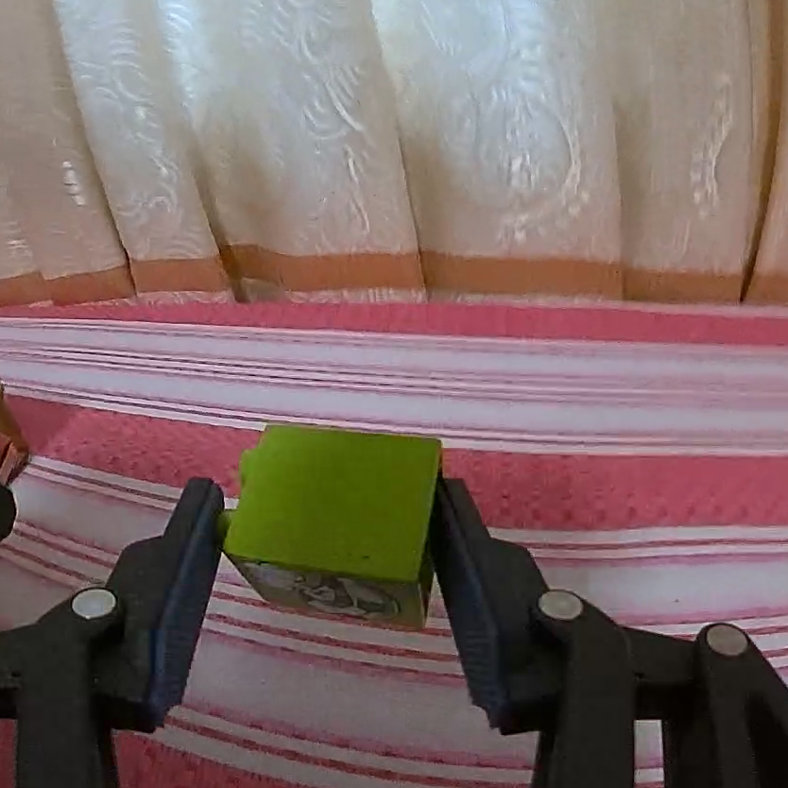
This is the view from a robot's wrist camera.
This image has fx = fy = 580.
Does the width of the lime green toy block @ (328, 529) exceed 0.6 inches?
Yes.
